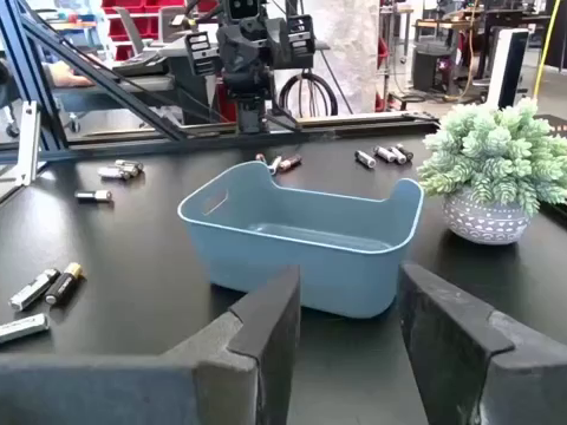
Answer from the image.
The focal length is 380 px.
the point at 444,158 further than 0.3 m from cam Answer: yes
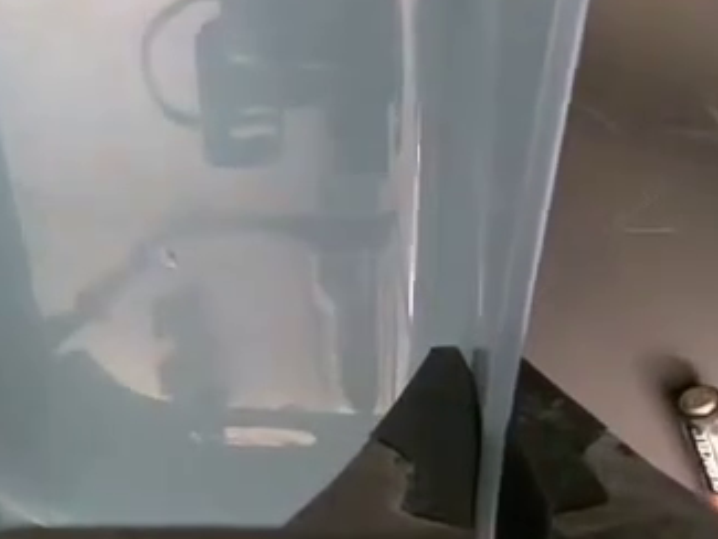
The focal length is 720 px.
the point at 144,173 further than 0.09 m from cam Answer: yes
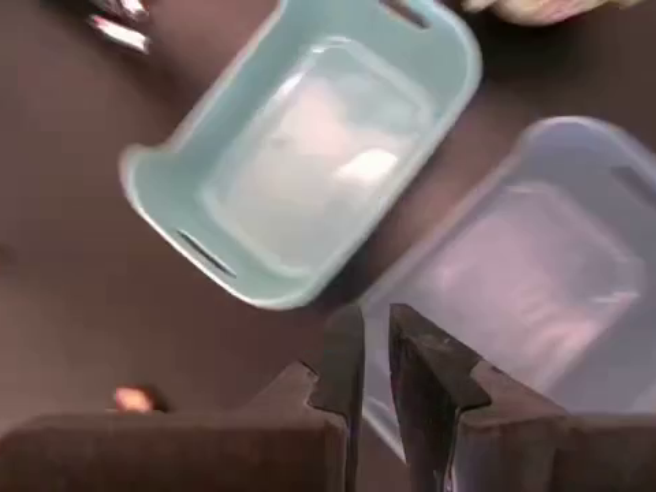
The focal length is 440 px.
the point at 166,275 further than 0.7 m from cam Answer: no
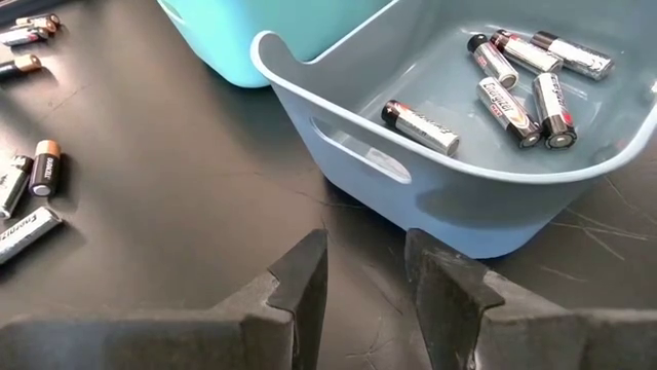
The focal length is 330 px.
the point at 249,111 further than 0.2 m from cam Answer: yes
